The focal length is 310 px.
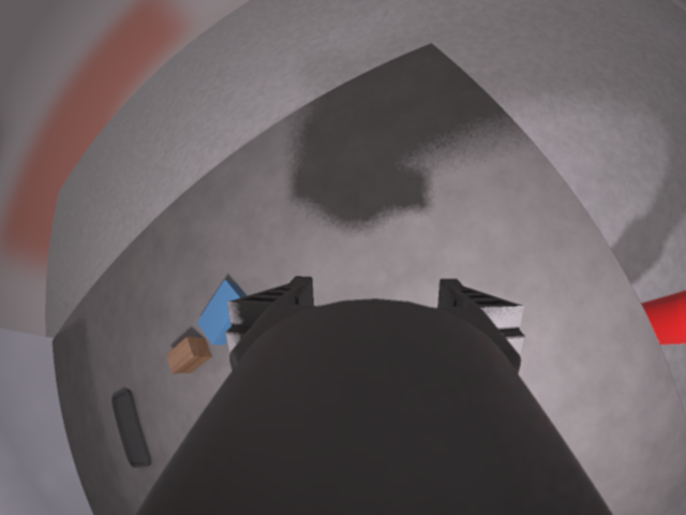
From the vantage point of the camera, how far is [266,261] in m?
0.462

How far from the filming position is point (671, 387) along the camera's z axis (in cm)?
20.0

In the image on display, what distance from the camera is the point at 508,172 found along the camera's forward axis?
0.363m

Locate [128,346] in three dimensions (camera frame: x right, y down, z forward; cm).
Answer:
(-49.0, 19.3, 55.6)

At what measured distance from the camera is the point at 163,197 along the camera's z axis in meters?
2.188

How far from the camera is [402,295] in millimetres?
374

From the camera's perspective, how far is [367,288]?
1.290 ft

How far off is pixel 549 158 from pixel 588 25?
152.1cm

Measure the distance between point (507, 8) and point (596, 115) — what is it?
1236mm

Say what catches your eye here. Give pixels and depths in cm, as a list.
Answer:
- tray [131, 429]: 49.9 cm
- block [220, 312]: 43.5 cm

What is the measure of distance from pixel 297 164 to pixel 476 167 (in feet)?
0.933

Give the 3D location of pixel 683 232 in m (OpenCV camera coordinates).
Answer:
(1.684, -0.132, 0.829)

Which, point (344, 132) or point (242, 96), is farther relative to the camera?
point (242, 96)

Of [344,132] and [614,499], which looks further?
[344,132]

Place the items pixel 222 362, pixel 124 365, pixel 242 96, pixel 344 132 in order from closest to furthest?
pixel 222 362 → pixel 344 132 → pixel 124 365 → pixel 242 96

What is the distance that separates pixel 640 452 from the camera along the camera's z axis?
0.196 meters

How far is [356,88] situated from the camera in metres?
0.500

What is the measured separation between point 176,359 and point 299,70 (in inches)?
88.12
